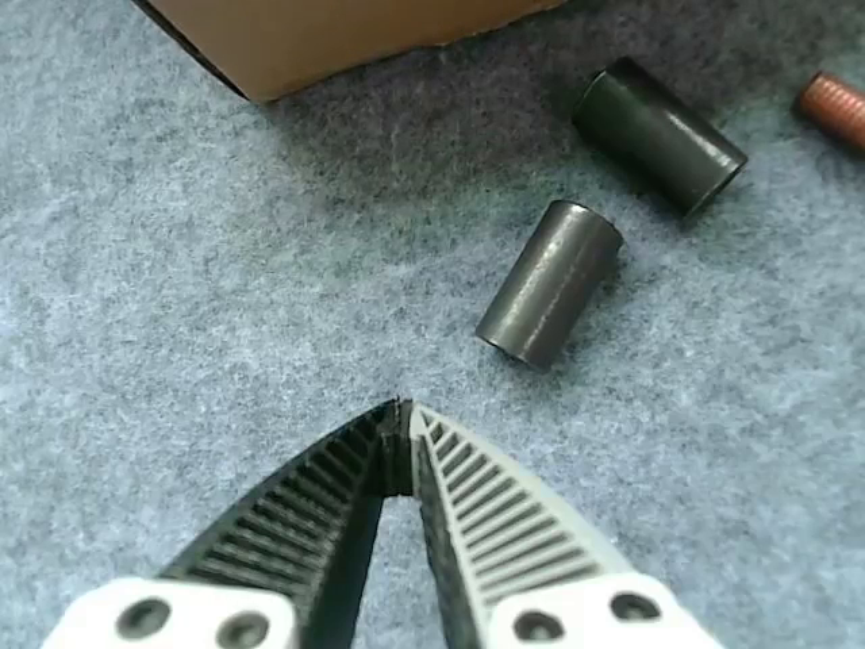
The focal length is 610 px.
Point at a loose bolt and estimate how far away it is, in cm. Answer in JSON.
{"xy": [833, 104], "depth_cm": 12.1}
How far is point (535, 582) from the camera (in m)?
0.079
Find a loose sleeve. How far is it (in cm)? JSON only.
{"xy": [552, 281], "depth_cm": 12.2}
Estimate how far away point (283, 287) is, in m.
0.142
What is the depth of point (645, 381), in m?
0.130
